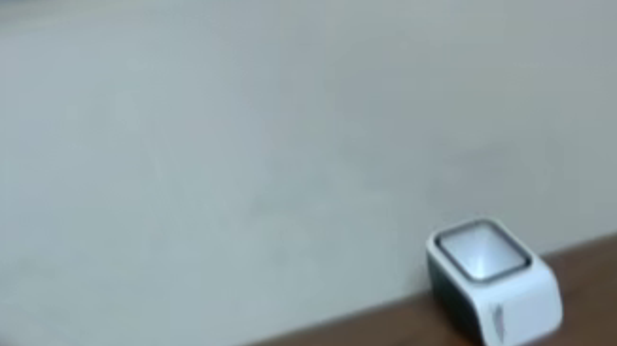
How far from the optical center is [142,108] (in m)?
0.606

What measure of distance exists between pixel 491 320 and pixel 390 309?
0.160 m

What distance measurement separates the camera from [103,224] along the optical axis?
2.033ft

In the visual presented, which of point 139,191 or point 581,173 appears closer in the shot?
point 139,191

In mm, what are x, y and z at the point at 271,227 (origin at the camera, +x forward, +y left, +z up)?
(649, 37, -58)

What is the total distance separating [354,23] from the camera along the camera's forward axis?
62.5 centimetres

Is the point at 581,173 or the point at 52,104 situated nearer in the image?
the point at 52,104

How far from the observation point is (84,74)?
59.2cm

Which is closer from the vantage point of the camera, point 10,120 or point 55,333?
point 10,120

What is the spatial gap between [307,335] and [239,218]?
145 millimetres

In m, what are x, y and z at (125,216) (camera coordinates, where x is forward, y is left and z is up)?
(0.622, 0.175, -0.043)

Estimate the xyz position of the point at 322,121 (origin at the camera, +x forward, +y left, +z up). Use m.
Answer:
(0.637, -0.016, 0.051)

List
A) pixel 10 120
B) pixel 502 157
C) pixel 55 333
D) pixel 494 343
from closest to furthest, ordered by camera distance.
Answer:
pixel 494 343 → pixel 10 120 → pixel 55 333 → pixel 502 157

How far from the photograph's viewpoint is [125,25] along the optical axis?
59.1 cm

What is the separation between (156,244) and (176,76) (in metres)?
0.166

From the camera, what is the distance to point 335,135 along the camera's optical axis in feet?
2.109

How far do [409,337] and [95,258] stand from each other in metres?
0.318

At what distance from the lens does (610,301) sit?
1.906 ft

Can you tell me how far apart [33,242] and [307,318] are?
281 millimetres

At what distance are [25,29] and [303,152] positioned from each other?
269mm

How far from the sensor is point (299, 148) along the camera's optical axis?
0.639 meters

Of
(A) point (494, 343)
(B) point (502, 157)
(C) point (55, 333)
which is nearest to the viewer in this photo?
(A) point (494, 343)

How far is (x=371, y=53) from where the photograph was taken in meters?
0.634
